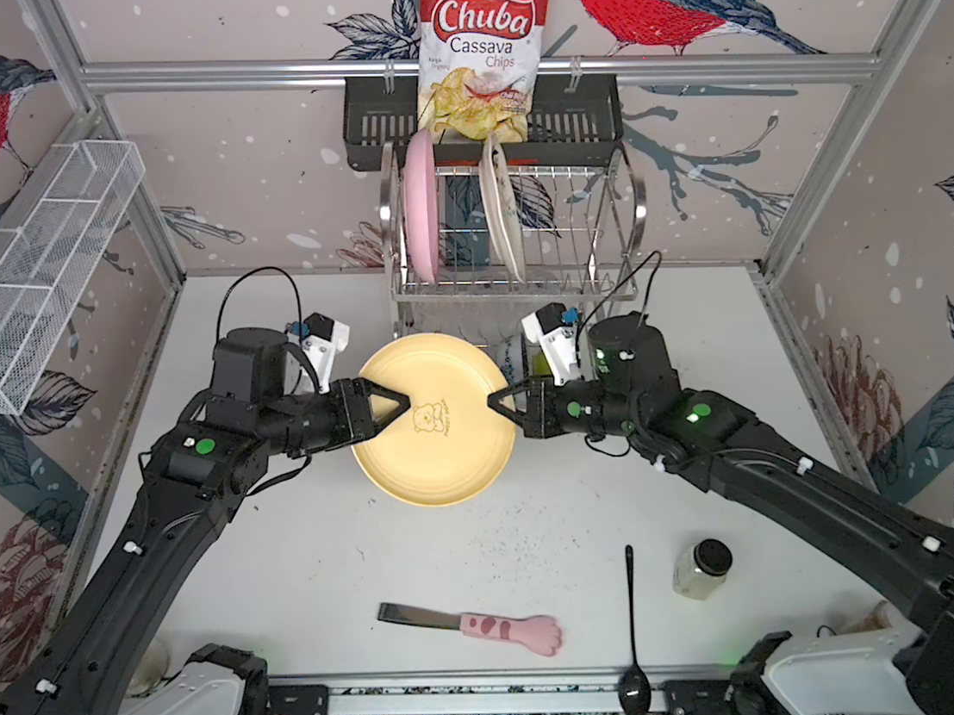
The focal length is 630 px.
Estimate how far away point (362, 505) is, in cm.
92.3
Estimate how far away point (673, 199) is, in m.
1.18
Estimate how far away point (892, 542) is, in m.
0.45
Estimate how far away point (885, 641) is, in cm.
52.1
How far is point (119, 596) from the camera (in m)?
0.44
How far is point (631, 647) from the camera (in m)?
0.80
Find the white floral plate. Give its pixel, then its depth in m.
(497, 174), 0.862 m
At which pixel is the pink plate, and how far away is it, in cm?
(420, 183), 71.2 cm
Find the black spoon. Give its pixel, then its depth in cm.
(635, 697), 76.2 cm
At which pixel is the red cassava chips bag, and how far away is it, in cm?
(479, 31), 84.1 cm
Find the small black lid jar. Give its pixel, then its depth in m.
(699, 569), 0.773 m
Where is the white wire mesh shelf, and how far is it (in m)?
(23, 284), 0.788 m
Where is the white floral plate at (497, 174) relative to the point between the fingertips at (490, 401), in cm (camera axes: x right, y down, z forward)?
1.7, -30.0, 9.8
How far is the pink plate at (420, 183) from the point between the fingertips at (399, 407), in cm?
25.9
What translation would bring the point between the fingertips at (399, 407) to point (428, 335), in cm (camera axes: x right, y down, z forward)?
3.4, -8.3, 1.9
